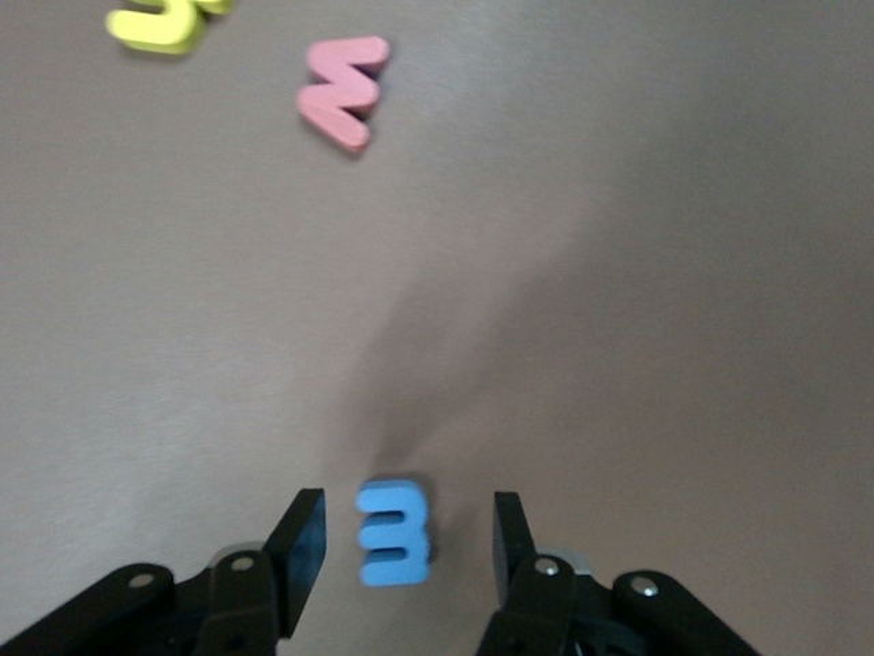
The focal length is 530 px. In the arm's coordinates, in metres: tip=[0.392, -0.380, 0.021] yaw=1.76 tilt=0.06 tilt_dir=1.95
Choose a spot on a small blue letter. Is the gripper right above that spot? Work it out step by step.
Small blue letter: pixel (393, 529)
Spot straight below the gripper: (408, 505)
Error right in the image: about -0.006 m
Error up in the image: about -0.008 m
Image right, in the arm's axes = (cos(yaw), sin(yaw)) = (cos(1.76), sin(1.76)) = (-0.188, 0.982)
Image up, in the arm's axes = (-sin(yaw), cos(yaw)) = (-0.982, -0.188)
Move = error right * image right + error up * image up = -0.006 * (-0.188, 0.982) + (-0.008) * (-0.982, -0.188) = (0.009, -0.004) m
New position = tip + move = (0.392, -0.380) + (0.009, -0.004) = (0.401, -0.384) m
Length of the move = sqrt(0.009^2 + (-0.004)^2) = 0.010 m
Lined up (within 0.02 m)? 0.010 < 0.02, so yes
